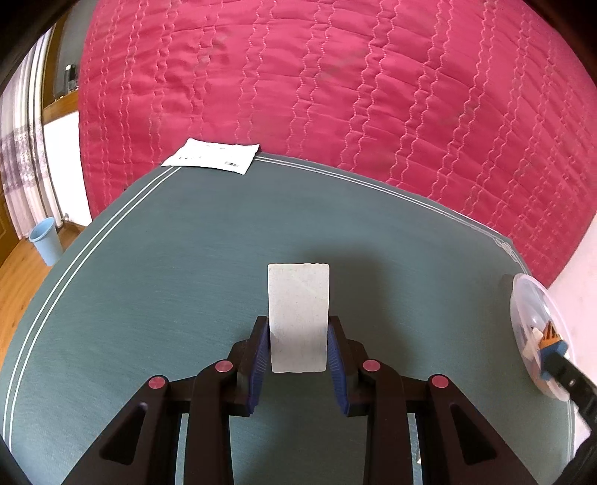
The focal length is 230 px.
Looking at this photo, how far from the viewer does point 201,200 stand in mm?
253

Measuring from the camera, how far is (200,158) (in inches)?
12.63

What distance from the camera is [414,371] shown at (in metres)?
0.153

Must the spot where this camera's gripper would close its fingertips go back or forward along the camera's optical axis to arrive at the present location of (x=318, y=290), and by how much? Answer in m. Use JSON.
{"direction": "back", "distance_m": 0.022}

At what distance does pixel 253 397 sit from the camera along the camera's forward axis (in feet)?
0.227

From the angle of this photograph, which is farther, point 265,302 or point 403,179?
point 403,179

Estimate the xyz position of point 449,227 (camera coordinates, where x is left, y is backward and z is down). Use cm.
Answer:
(-26.3, -34.2, -6.1)

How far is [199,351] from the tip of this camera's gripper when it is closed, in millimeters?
73

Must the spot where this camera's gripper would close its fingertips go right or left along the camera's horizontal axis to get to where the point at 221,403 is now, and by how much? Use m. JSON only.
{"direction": "left", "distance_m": 0.024}

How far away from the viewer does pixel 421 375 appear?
151mm

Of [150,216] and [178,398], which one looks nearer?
[178,398]

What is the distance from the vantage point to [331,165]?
1.292 ft

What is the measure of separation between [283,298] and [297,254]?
0.113m

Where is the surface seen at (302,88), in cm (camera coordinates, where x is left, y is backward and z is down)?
(-0.4, -30.7, -29.0)

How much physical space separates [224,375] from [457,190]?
51.4 cm

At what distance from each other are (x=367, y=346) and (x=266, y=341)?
0.094 metres

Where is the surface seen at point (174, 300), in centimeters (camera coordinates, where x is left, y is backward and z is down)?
(9.7, -15.8, 3.0)

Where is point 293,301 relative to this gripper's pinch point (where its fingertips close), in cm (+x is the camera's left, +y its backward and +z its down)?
(0.3, 2.2, -1.6)

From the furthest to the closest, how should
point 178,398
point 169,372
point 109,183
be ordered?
point 109,183 → point 169,372 → point 178,398

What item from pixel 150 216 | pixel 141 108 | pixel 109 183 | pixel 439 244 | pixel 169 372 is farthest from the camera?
pixel 109 183

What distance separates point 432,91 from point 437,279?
1.076 feet

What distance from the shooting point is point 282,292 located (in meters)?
0.109

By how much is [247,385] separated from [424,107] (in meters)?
0.456

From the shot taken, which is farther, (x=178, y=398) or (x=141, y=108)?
(x=141, y=108)

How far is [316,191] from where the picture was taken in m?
0.315

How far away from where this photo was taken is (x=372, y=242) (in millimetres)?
258

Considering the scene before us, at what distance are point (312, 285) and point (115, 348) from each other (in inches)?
5.84
